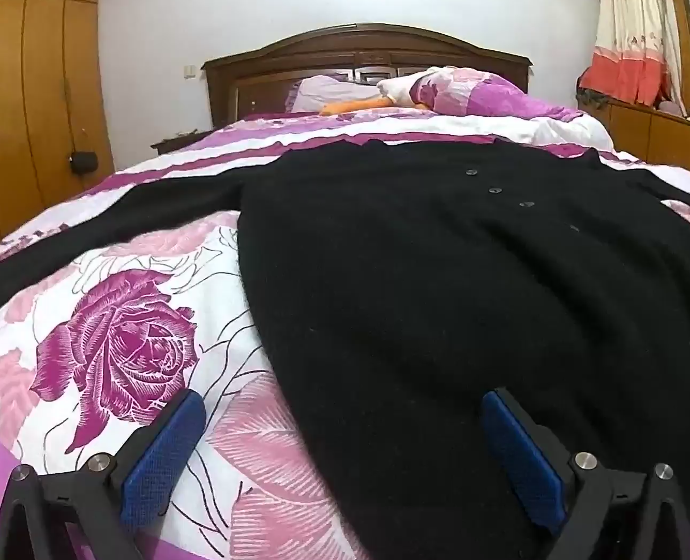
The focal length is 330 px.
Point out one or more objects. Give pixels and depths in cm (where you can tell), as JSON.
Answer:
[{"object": "floral bedspread", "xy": [127, 333]}, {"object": "black cardigan", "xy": [449, 286], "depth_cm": 11.9}]

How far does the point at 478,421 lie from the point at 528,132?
0.751 meters

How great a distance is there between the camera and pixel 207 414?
91mm

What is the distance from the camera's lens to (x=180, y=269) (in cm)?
14.5

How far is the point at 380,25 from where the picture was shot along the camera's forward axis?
63.16 inches

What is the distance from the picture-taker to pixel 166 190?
0.245 m

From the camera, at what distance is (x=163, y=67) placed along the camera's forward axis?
1.741 m

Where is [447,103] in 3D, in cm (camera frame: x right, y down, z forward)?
(37.3, -65.1, 103.2)

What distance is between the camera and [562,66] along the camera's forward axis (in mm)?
1621

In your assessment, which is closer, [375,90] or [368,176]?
[368,176]

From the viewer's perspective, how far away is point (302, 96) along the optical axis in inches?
67.65

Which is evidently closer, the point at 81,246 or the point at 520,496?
the point at 520,496

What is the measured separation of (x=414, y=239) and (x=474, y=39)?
2.327 m

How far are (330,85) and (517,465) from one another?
203.5 centimetres

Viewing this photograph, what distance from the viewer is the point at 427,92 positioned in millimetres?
1109

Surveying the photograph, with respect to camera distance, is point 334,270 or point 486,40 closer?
point 334,270

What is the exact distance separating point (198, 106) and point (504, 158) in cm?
226.8

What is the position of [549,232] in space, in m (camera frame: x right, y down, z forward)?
(0.109, -0.027, 0.150)
